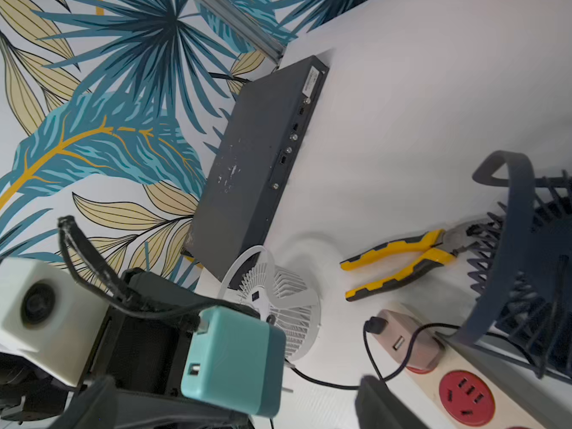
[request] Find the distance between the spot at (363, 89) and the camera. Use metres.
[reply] 0.502 metres
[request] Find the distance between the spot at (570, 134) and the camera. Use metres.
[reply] 0.298 metres
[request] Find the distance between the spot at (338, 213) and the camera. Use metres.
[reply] 0.453 metres
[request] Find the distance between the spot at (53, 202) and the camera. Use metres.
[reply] 0.552 metres
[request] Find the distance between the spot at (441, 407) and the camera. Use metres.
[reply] 0.264 metres
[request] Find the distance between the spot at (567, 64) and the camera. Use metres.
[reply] 0.319 metres
